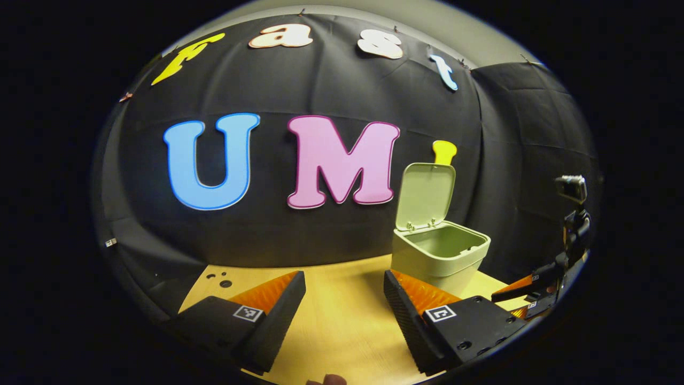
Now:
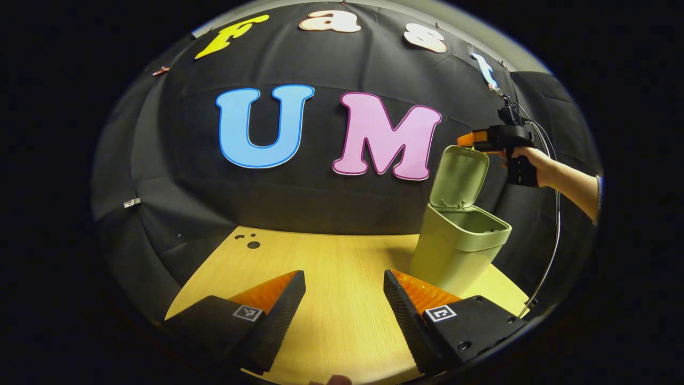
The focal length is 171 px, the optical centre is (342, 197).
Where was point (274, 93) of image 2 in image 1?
[219, 125]
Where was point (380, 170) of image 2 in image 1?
[339, 199]
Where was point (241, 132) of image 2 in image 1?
[189, 171]
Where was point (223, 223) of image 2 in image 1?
[193, 263]
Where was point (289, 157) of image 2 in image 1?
[241, 196]
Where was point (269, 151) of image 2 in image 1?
[220, 191]
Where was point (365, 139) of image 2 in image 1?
[319, 167]
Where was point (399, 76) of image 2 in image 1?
[351, 92]
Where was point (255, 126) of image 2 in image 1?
[202, 164]
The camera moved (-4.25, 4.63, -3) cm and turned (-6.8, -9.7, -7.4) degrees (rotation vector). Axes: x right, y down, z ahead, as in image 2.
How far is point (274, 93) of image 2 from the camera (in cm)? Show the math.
Same point in image 1: (219, 125)
Lens distortion: too large to triangulate
Estimated depth ≈ 38.9 cm
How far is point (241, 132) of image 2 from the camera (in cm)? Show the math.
Same point in image 1: (189, 171)
Lens distortion: too large to triangulate
Estimated depth ≈ 41.7 cm
